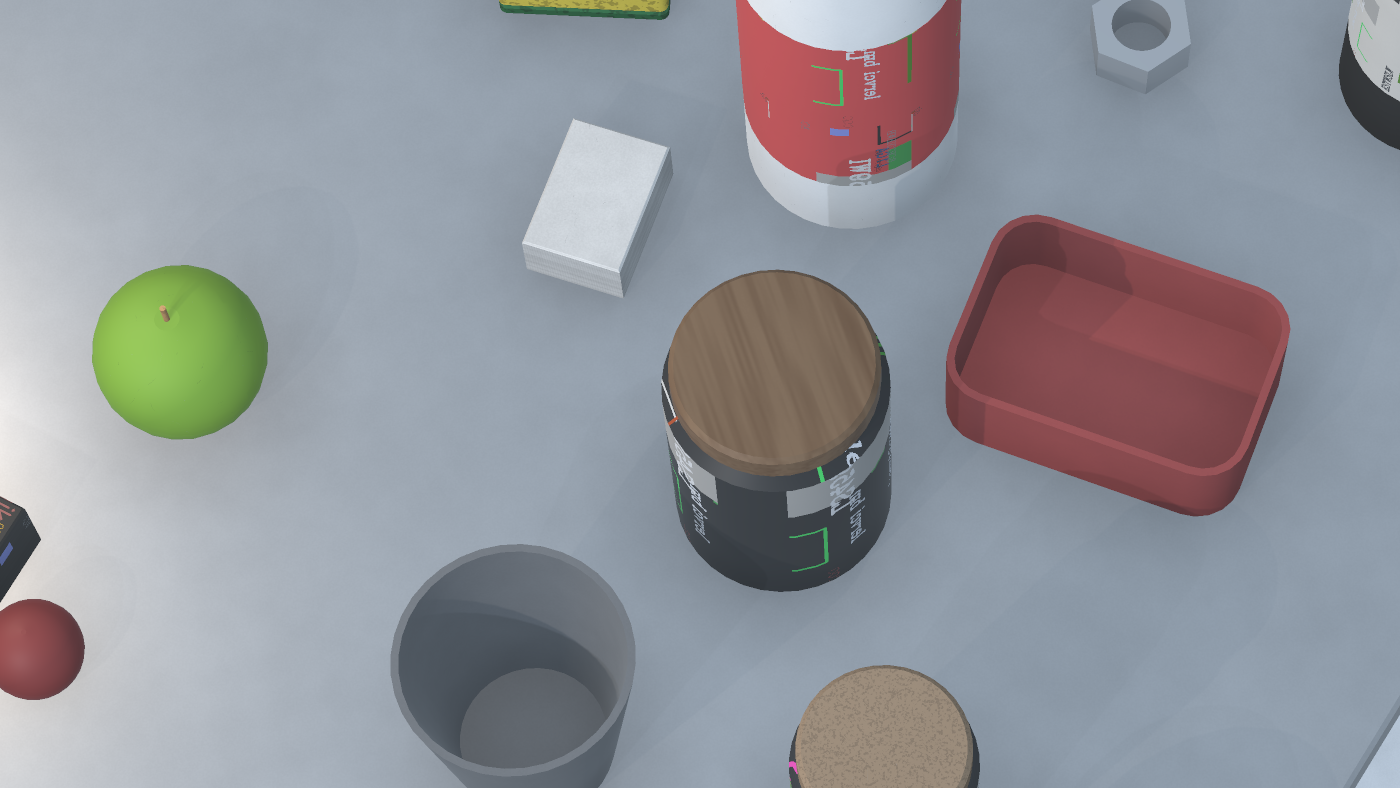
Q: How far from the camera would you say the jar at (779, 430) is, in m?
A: 1.50 m.
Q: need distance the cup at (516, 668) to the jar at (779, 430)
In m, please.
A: 0.17 m.
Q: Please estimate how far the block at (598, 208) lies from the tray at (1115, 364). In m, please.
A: 0.22 m.
